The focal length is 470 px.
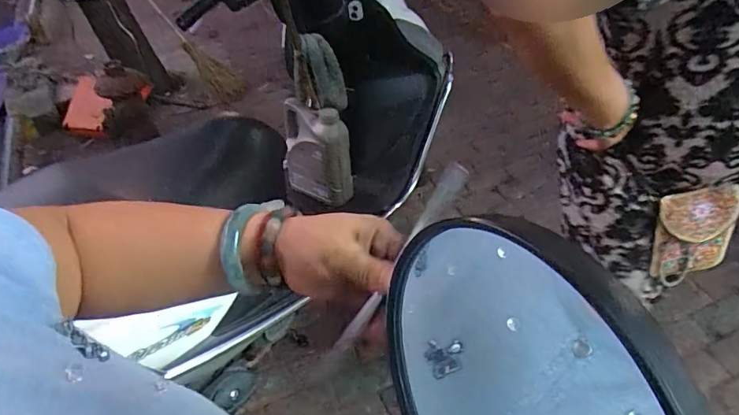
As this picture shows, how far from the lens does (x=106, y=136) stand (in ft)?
8.266

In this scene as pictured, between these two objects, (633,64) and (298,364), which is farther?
(298,364)

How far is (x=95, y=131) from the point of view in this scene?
2508 millimetres

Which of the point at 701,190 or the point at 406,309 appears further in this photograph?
the point at 701,190

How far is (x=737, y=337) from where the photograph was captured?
1402mm

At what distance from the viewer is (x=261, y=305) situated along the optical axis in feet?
3.351

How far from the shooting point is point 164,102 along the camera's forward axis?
2.440 meters

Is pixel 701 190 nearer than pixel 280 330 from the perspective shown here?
Yes

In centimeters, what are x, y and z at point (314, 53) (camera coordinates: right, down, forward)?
(-14.6, -41.5, 127.6)

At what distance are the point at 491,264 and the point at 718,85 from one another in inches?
19.95

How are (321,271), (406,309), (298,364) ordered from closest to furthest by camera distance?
(406,309) < (321,271) < (298,364)

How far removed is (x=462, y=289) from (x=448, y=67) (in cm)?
129.5

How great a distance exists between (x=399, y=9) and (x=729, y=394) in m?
1.401

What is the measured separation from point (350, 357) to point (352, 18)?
3.085 ft

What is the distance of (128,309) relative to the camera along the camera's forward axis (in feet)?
1.293

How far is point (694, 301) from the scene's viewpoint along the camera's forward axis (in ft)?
4.543

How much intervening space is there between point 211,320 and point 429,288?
2.483 feet

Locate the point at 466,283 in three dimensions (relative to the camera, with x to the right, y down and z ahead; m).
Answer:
(0.056, 0.044, 0.270)

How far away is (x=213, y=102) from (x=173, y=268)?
241.4cm

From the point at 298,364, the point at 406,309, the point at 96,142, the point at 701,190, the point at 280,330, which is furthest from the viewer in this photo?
the point at 96,142

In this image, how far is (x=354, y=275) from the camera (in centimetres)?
31.9

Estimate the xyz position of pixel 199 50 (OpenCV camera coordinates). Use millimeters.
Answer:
(-939, -876, 2681)

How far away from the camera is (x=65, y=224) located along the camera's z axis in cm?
37.0
